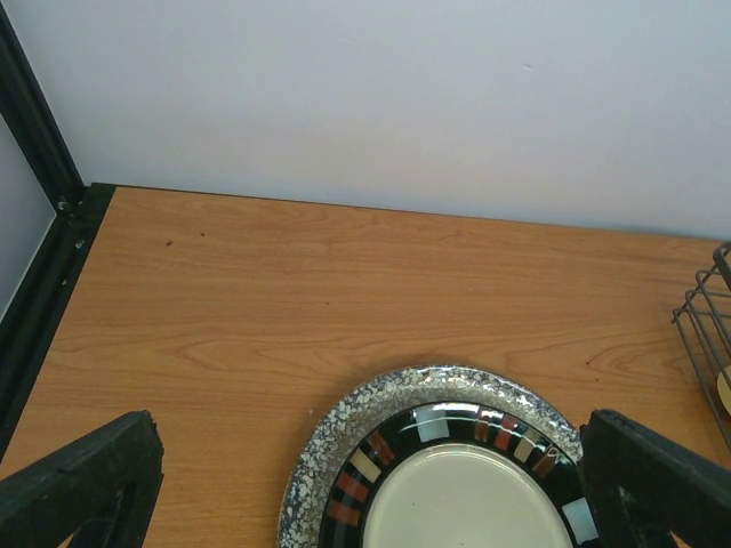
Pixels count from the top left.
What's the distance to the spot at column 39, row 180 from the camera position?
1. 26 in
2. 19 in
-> 2.
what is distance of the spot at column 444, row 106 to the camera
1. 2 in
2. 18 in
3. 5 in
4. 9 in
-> 2.
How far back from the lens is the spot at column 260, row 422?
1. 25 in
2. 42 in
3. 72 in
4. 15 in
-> 4.
